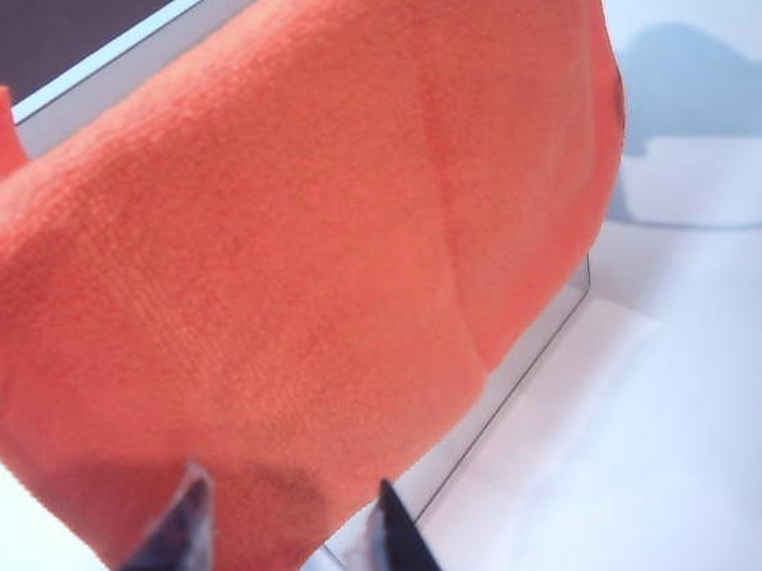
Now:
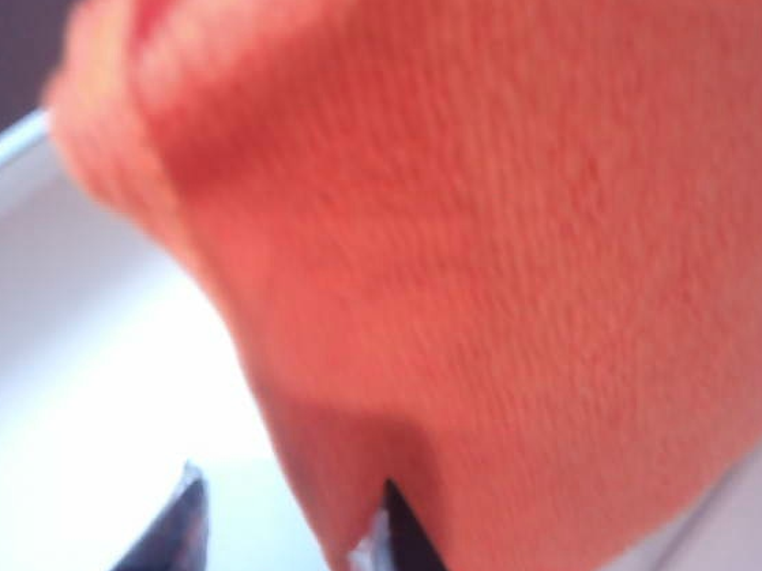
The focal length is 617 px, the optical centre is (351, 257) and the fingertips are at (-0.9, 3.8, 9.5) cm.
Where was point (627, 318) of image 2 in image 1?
[272, 371]
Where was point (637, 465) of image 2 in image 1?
[327, 458]
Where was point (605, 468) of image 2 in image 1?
[302, 462]
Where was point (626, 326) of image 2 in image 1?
[274, 376]
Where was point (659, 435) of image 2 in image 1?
[334, 437]
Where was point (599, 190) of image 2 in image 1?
[222, 306]
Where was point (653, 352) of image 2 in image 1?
[303, 389]
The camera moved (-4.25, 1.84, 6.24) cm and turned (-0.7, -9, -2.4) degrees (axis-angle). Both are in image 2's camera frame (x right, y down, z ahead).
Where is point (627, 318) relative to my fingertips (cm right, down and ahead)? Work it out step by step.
Match in image 1: (272, 371)
Lens distortion: small
Without the rotation = (272, 371) rotated by (0.7, 9, 2.4) degrees = (365, 361)
Shift in x = 365 − 627 = -262 px
Pixels from centre = 365 − 351 = 14 px
Depth = (focal length × move right − pixels from centre × move ahead) ÷ shift = (617 × (-4.25) − 14 × 6.24) ÷ (-262) = (-2622.25 − 87.36) ÷ (-262) = -2709.61 ÷ (-262) = 10.3 cm
Right of the camera = (x − centre x) × depth ÷ focal length = (627 − 351) × 10.3 ÷ 617 = 4.6 cm
Down from the camera = (y − centre y) × depth ÷ focal length = (318 − 257) × 10.3 ÷ 617 = 1.0 cm
From the fingertips = (right, down, depth) − fingertips = (4.6, 1.0, 10.3) − (-0.9, 3.8, 9.5) = (5.5, -2.8, 0.8) cm
Would closing now pinch that exact spot? no
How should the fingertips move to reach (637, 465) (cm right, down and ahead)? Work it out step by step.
Match in image 1: (327, 458)
Lens distortion: small
Without the rotation = (327, 458) rotated by (0.7, 9, 2.4) degrees = (416, 452)
Shift in x = 416 − 637 = -221 px
Pixels from centre = 416 − 351 = 65 px
Depth = (focal length × move right − pixels from centre × move ahead) ÷ shift = (617 × (-4.25) − 65 × 6.24) ÷ (-221) = (-2622.25 − 405.6) ÷ (-221) = -3027.85 ÷ (-221) = 13.7 cm
Right of the camera = (x − centre x) × depth ÷ focal length = (637 − 351) × 13.7 ÷ 617 = 6.4 cm
Down from the camera = (y − centre y) × depth ÷ focal length = (465 − 257) × 13.7 ÷ 617 = 4.6 cm
From the fingertips = (right, down, depth) − fingertips = (6.4, 4.6, 13.7) − (-0.9, 3.8, 9.5) = (7.3, 0.8, 4.2) cm
Would closing now pinch that exact spot? no
